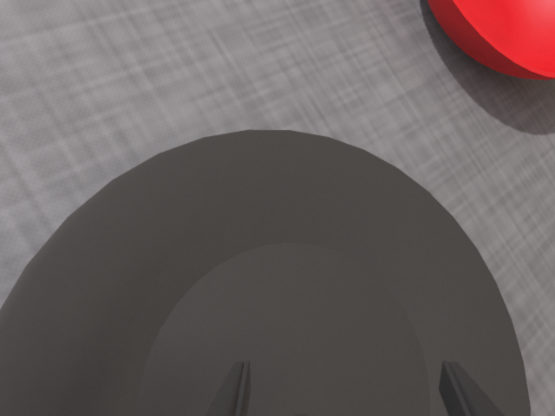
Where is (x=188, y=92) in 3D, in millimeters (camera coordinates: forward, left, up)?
(180, 37, 48)

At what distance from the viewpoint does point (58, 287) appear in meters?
0.13

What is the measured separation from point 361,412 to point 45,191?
0.463ft

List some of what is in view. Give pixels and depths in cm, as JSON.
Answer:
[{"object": "plate", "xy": [254, 285], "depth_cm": 16.4}]

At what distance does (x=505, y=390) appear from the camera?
0.593ft

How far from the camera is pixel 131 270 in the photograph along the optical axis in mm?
143

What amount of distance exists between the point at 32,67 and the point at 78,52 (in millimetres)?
17

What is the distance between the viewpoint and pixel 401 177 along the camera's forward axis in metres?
0.19

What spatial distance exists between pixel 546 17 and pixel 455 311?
21.3 cm

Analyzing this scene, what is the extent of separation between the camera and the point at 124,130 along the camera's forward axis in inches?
6.54

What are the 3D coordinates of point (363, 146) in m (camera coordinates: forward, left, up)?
(0.206, -0.042, 0.030)

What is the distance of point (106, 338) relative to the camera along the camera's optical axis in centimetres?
13.6

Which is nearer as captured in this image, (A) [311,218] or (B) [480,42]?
(A) [311,218]

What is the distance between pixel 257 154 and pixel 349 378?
0.10 meters

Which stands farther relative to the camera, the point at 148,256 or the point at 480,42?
the point at 480,42

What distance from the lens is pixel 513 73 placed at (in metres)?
0.22

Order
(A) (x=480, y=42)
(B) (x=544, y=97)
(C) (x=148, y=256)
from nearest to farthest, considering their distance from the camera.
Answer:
(C) (x=148, y=256) → (A) (x=480, y=42) → (B) (x=544, y=97)

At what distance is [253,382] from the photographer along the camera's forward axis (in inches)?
6.06
